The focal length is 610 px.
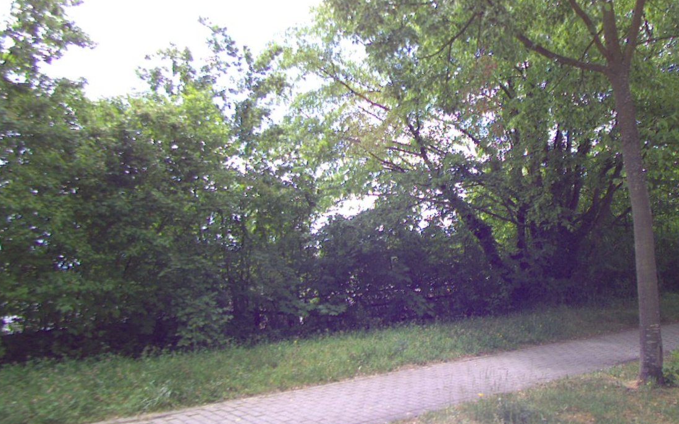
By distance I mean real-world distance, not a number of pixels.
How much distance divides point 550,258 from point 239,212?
7.33m

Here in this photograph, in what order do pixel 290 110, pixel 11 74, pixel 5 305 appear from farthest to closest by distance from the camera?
pixel 290 110
pixel 11 74
pixel 5 305

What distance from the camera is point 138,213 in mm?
7730

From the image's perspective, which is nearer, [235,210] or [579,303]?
[235,210]

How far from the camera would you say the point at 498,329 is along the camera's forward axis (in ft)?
30.6

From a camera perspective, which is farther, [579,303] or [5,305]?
[579,303]

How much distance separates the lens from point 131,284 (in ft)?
27.1

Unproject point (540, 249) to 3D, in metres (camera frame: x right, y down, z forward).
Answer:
(4.33, 0.78, 12.94)

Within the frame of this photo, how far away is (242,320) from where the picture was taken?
10.7 m

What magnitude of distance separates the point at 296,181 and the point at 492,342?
5611 millimetres

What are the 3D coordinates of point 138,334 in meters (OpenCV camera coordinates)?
(-2.86, 1.70, 8.82)

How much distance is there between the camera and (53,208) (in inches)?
267

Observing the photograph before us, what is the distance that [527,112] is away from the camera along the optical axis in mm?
7558

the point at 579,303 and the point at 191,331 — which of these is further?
the point at 579,303

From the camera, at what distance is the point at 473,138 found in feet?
51.1

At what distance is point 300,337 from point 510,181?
21.8 ft

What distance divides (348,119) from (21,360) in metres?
8.91

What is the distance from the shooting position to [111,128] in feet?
26.9

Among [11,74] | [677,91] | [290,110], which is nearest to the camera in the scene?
[11,74]

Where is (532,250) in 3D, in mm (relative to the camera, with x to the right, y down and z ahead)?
(4323, 824, 13530)

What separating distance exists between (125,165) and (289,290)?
3.90 meters

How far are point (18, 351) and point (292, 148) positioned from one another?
606 cm

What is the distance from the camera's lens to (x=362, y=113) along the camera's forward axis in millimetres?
14851
